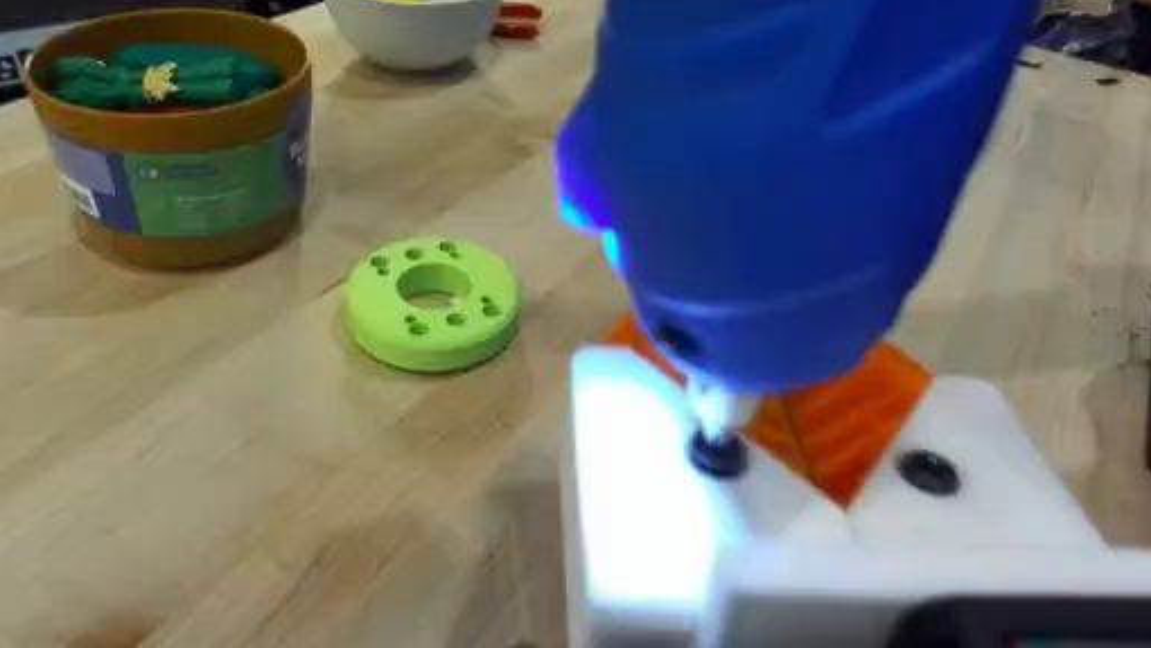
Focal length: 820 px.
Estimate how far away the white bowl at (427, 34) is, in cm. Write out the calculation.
Actual size ≈ 13.2 cm
Edge pixels: (326, 5), (499, 5)
Apparent size = 499 - 326 = 173 px
Distance = focal length * actual size / apparent size = 820 * 13.2 / 173 = 62.6 cm
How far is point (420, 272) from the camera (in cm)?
43.3
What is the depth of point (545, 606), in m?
0.306
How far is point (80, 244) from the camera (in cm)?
45.4
